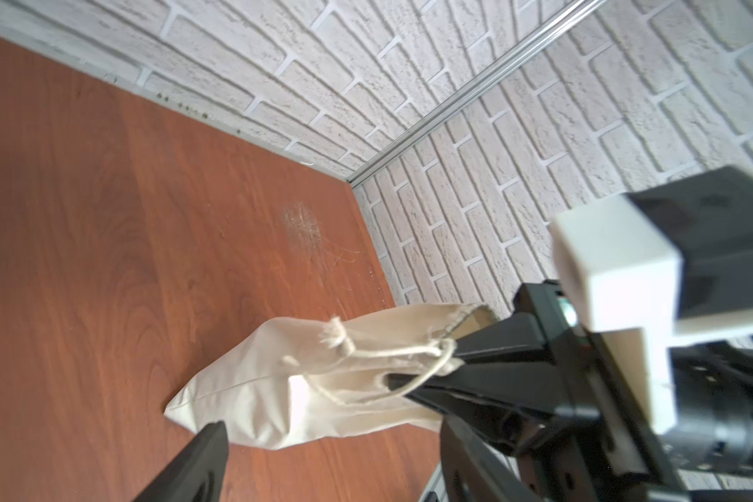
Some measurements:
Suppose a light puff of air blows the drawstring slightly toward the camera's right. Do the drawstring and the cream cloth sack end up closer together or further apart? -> further apart
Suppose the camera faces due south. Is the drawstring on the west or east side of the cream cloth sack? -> west
